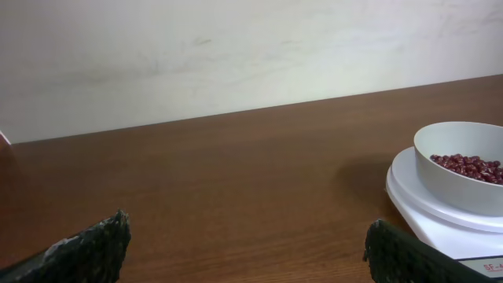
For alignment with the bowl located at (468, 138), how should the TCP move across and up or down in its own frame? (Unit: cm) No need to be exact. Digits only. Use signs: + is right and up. (26, -6)
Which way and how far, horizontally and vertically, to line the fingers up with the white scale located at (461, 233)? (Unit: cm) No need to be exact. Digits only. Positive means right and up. (21, -12)
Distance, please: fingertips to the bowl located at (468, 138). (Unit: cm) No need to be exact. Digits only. 34
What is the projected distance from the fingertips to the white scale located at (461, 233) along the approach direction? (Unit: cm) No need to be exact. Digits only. 11
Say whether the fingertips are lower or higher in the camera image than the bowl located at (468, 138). lower
